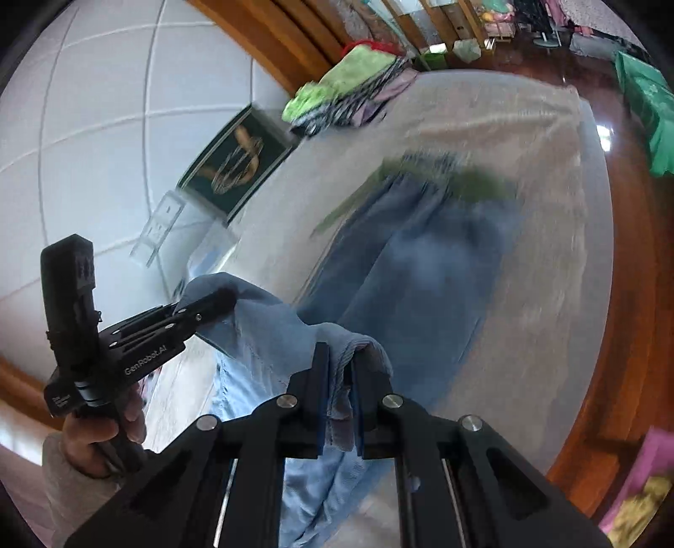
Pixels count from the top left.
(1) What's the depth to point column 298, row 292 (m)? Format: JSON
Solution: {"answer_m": 0.372}
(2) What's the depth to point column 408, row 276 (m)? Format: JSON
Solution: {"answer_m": 0.236}
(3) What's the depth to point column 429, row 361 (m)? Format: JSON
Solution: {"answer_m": 0.203}
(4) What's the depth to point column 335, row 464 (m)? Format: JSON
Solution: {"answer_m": 0.197}
